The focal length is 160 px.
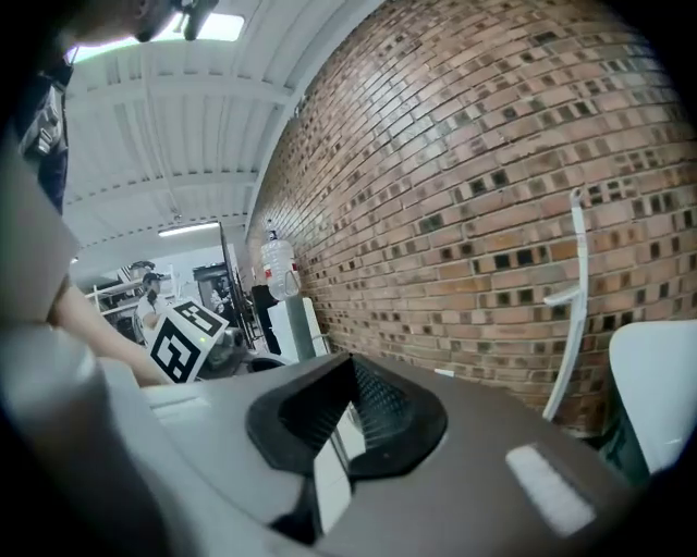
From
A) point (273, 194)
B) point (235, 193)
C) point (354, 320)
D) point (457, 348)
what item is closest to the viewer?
point (457, 348)

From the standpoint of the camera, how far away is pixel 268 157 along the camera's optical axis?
63.38 inches

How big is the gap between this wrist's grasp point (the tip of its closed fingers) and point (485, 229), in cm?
55.3

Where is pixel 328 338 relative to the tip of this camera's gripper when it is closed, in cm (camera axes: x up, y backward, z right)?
(-49.4, -125.2, -19.5)

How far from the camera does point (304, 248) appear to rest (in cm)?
131.3

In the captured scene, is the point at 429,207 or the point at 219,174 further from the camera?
the point at 219,174

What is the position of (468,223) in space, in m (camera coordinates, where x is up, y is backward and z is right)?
(0.165, -0.449, 0.372)

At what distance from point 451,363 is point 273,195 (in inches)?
82.16

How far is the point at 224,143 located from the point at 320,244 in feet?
6.566

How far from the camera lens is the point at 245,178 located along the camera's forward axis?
2.113 m

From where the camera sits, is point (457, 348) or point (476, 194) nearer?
point (476, 194)

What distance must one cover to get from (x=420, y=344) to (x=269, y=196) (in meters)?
2.112

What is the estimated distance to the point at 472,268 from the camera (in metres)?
0.472

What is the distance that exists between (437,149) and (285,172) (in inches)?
53.21

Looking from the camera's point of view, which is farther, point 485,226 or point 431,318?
point 431,318

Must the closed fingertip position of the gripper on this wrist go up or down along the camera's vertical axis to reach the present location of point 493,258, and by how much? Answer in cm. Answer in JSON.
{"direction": "up", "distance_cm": 10.5}

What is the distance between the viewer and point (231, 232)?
137.72 inches

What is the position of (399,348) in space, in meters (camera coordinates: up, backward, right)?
(-0.375, -0.785, 0.241)

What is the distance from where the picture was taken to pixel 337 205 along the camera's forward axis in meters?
0.899

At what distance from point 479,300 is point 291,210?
1471 mm

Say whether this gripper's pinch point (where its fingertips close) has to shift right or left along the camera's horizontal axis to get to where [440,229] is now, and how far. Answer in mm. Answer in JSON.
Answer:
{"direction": "right", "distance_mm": 315}

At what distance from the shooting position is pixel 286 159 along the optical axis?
4.114 feet

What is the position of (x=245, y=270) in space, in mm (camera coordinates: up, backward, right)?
(125, -3694, -2642)

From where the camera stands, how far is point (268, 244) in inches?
44.20

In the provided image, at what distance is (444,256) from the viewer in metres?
0.535

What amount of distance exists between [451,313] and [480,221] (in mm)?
340

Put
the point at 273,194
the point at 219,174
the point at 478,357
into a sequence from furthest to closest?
the point at 219,174 > the point at 273,194 > the point at 478,357
